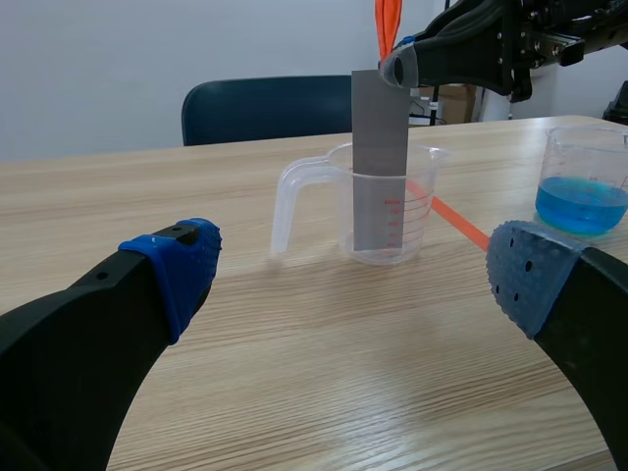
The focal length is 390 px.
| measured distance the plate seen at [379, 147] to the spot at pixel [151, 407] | 0.228 meters |
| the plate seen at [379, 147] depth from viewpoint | 0.292 meters |
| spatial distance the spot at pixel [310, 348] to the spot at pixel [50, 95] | 0.881 meters |
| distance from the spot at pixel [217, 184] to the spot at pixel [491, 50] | 0.348 meters |
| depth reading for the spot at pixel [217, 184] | 0.492 meters |
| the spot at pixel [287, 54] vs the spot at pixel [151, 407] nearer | The spot at pixel [151, 407] |
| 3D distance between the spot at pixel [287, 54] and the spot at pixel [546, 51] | 1.018 meters |
